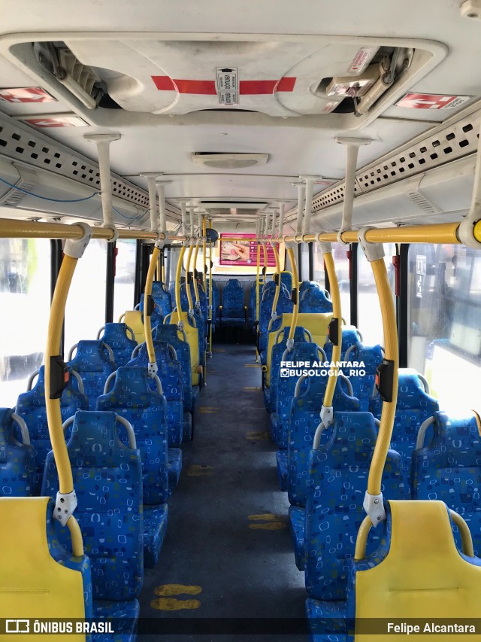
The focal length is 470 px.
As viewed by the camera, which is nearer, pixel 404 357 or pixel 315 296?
pixel 404 357

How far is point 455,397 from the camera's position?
14.7 feet

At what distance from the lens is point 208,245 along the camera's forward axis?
10992 millimetres

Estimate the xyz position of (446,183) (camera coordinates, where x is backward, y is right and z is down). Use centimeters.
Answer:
(-261, 115, -77)

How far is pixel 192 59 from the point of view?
1.84 metres

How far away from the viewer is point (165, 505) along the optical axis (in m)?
3.68

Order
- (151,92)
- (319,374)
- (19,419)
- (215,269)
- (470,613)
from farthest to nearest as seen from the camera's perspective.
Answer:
1. (215,269)
2. (319,374)
3. (19,419)
4. (151,92)
5. (470,613)

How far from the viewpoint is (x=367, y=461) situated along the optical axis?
2.63 m

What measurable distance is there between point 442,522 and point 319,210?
519 centimetres

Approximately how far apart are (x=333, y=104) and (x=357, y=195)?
6.62 ft

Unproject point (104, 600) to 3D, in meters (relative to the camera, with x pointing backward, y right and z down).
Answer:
(-2.60, -0.75, 1.55)

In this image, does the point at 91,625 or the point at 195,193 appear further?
the point at 195,193

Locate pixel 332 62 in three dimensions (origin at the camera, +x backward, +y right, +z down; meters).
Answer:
(-1.88, 0.37, -1.03)

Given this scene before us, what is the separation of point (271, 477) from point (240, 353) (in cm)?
686

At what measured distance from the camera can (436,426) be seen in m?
2.80

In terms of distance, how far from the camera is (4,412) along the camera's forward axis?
2.69 metres

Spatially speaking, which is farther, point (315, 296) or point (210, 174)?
point (315, 296)

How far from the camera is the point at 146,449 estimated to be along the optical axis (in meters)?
3.62

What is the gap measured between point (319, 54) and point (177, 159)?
7.32 ft

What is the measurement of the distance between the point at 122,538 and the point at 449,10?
2.73m

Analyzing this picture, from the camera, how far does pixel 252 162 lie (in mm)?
3857

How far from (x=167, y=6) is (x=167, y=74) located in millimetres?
682

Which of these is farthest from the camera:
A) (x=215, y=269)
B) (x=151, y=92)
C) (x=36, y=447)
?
(x=215, y=269)
